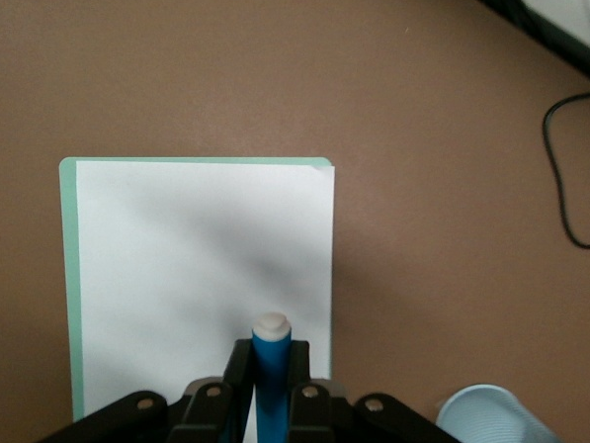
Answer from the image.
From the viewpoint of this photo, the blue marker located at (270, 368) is 5.9 inches away.
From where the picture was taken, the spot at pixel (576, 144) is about 12.8 inches away.
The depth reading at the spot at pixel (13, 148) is 12.2 inches.
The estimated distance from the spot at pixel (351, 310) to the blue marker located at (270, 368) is 7.5 inches.
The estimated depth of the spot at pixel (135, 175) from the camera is 12.3 inches.
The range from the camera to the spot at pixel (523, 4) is 12.7 inches.
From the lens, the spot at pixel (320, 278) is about 12.8 inches away.
